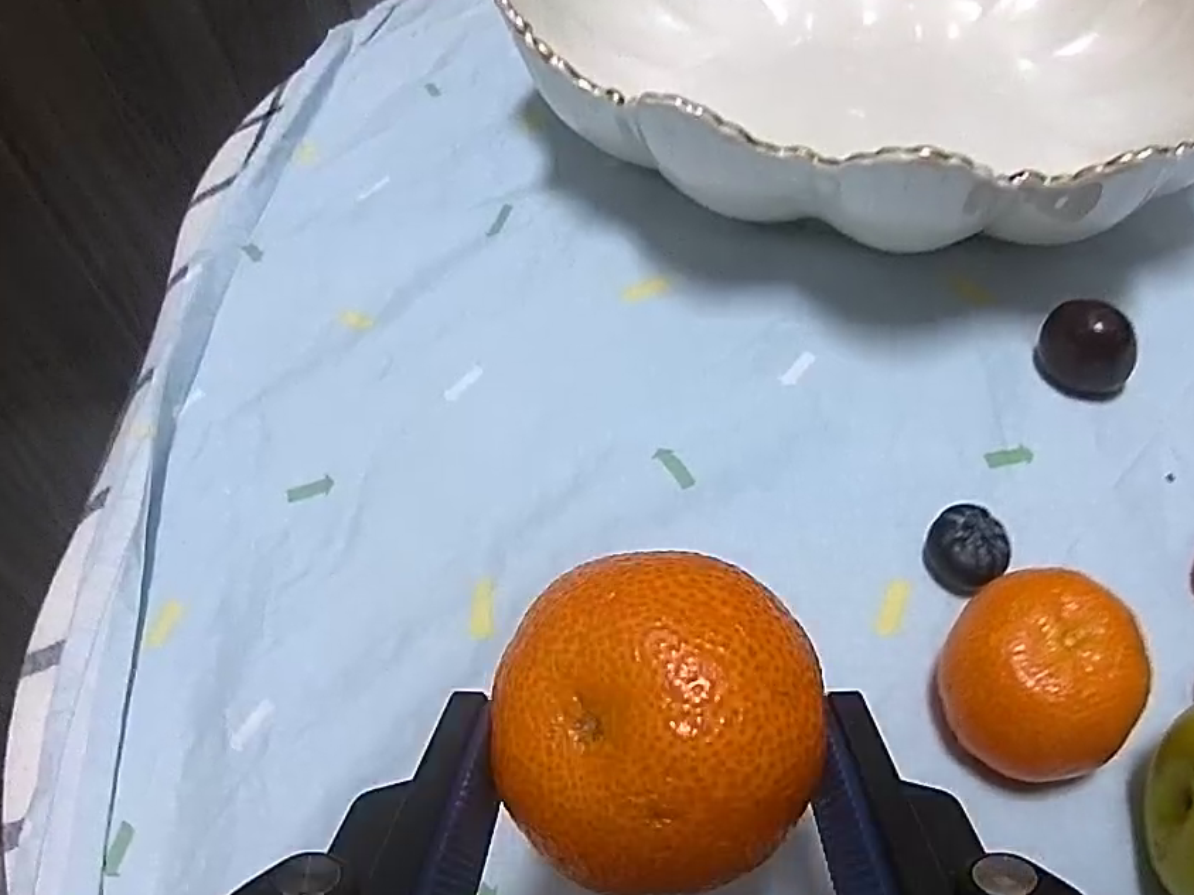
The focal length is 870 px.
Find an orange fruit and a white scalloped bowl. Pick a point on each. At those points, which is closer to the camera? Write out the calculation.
Orange fruit: pixel (659, 721), depth ~ 9.8 cm
White scalloped bowl: pixel (872, 45), depth ~ 33.0 cm
Compare the depths: 9.8 < 33.0
Closer to the camera: orange fruit
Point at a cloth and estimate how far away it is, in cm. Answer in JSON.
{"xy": [454, 358], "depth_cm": 25.2}
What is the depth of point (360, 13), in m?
0.57
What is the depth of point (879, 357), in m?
0.24
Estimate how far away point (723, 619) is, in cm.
10.5
